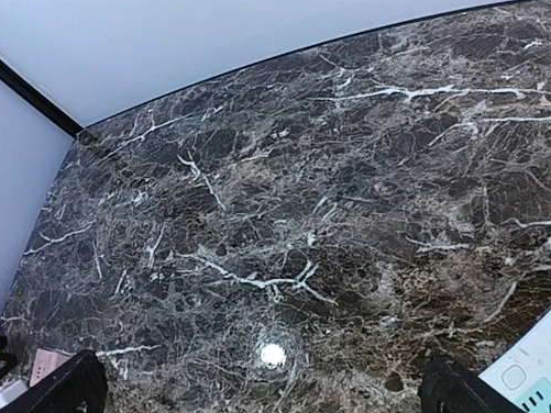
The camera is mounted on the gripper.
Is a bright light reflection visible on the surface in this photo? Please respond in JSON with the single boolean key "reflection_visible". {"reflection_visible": true}
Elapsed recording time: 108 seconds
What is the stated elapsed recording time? The stated elapsed recording time is 108 seconds.
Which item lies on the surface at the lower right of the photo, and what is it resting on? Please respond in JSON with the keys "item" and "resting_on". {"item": "white object with a round mark and a teal area", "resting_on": "dark marble-patterned surface"}
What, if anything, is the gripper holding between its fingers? The gripper is not holding anything between its fingers.
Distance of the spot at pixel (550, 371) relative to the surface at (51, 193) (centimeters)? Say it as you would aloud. ninety-five centimetres
